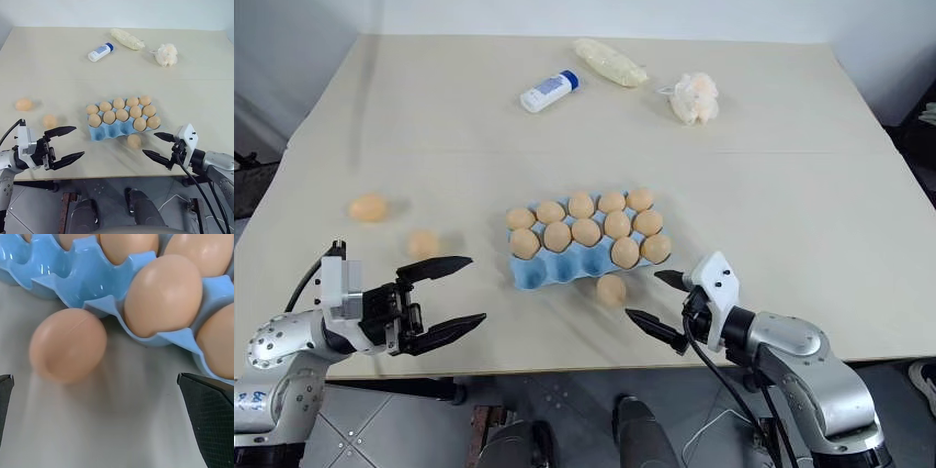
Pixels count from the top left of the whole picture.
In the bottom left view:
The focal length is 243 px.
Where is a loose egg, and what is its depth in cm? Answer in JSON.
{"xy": [69, 345], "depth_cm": 13.7}
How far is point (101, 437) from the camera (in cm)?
13.6
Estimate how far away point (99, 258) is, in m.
0.17
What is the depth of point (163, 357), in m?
0.16
